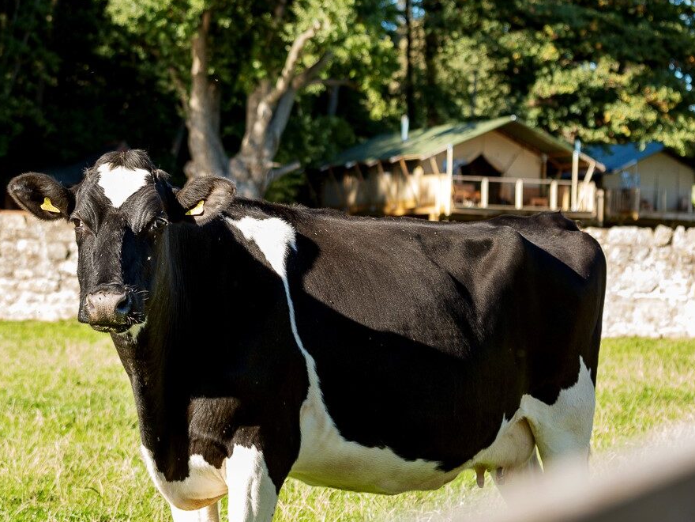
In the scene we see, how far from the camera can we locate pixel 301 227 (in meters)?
4.28

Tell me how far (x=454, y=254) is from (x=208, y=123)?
21721mm

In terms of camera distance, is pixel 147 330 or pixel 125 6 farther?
pixel 125 6

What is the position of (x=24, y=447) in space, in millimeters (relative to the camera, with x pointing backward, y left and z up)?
(-6522, 2233, -1288)

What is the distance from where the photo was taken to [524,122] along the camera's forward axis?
37012 mm

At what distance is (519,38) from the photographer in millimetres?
37481

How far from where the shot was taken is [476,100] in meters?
46.8

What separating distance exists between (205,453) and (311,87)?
25.5 meters

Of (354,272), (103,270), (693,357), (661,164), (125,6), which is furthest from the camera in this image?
(661,164)

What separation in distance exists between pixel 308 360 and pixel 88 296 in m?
0.95

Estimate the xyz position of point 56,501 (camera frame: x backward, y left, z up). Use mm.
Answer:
(-5438, 1677, -1387)

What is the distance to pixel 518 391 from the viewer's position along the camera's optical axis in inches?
186

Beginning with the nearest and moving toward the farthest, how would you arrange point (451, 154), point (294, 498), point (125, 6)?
point (294, 498) < point (125, 6) < point (451, 154)

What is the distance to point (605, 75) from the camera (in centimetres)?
3624

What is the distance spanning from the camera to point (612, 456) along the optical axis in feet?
3.54

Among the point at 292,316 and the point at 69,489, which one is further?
the point at 69,489

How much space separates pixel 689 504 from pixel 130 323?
113 inches

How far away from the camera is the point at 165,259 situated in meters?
3.70

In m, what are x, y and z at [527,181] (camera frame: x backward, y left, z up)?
(-33.54, -6.17, 2.72)

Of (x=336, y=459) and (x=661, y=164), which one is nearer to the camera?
(x=336, y=459)

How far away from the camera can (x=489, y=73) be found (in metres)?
42.8

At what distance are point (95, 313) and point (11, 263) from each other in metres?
12.5

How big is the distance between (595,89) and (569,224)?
33.9m
